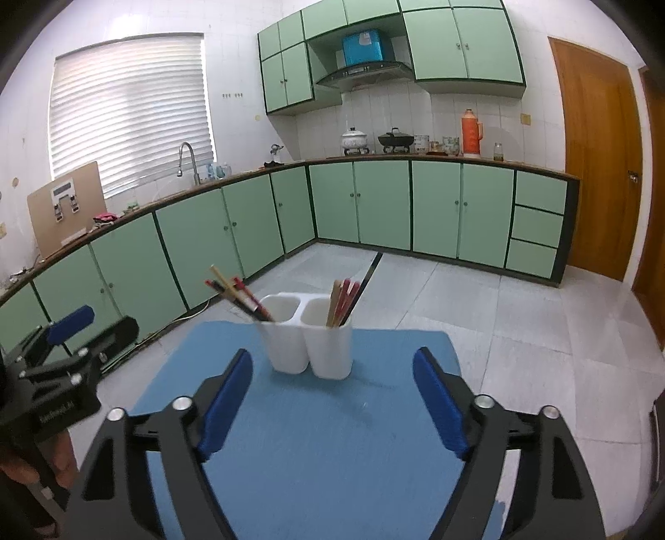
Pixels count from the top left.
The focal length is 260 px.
The vector from the blue mat at pixel (333, 440) to the white two-compartment utensil holder at pixel (310, 349) has a length of 139 millimetres.
The distance between the lens and the spot at (435, 200) is 1586 millimetres.
The white two-compartment utensil holder at pixel (310, 349) is at a depth of 369 millimetres.
The straight-line distance between the spot at (453, 443) and the spot at (413, 306) is 1374 millimetres.
The camera depth at the spot at (453, 443) is 68 millimetres.
